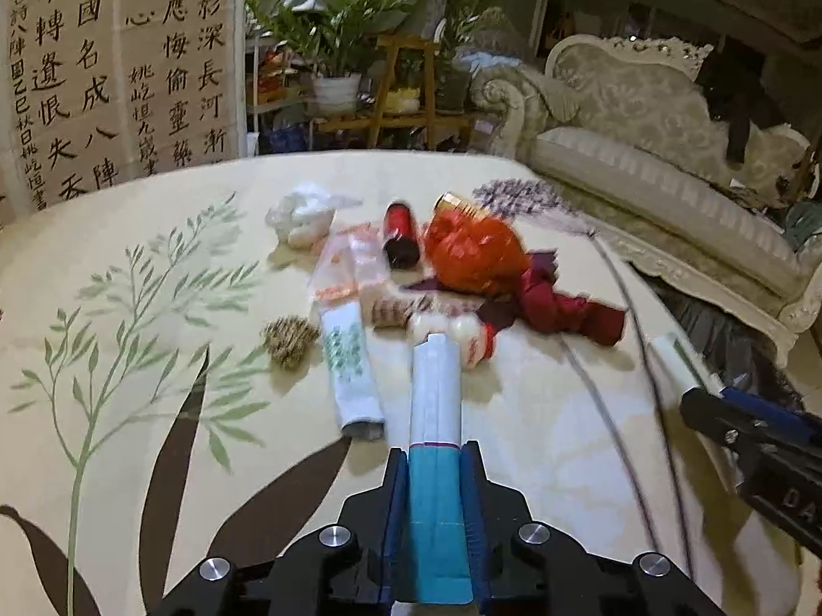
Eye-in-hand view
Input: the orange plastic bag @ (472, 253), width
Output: 4.4 centimetres wide.
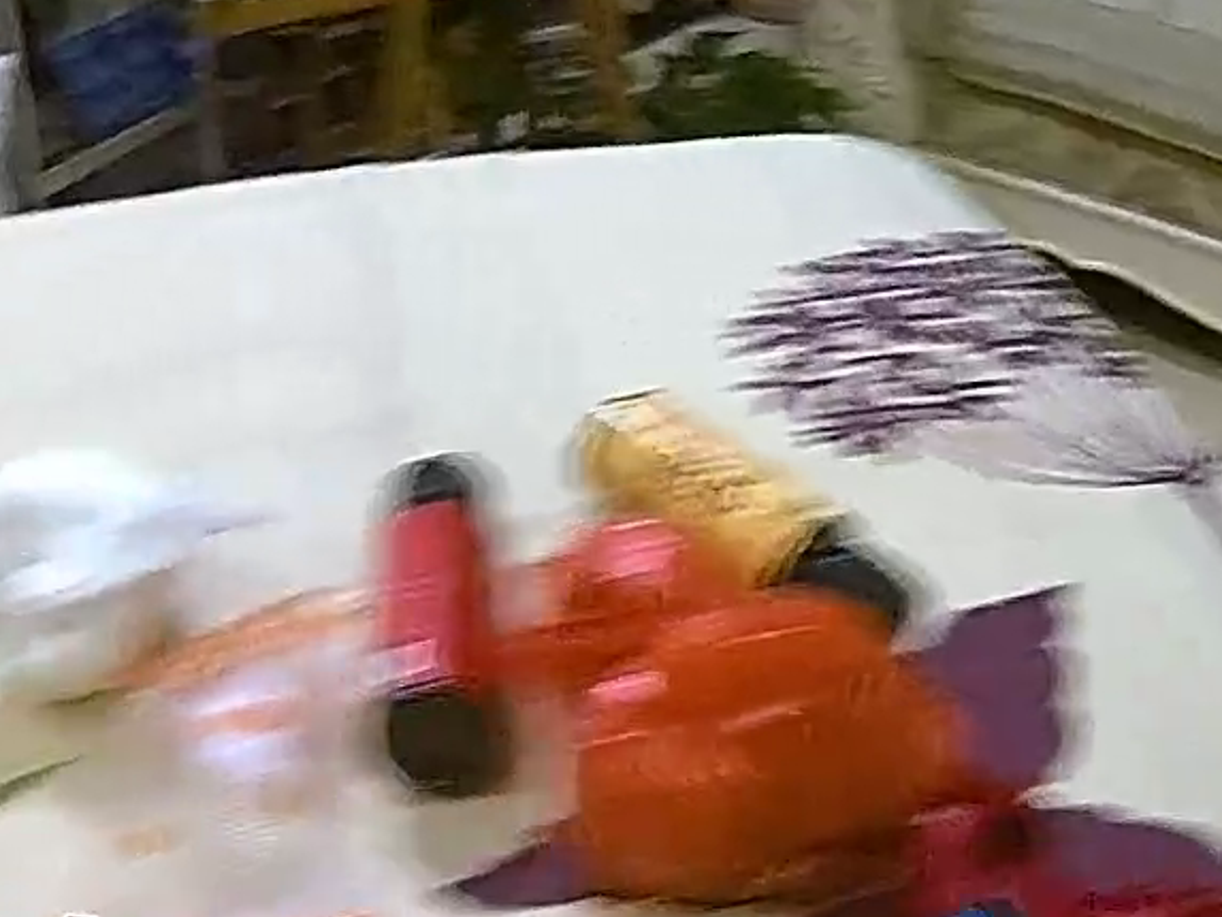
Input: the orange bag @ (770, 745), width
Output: 5.4 centimetres wide.
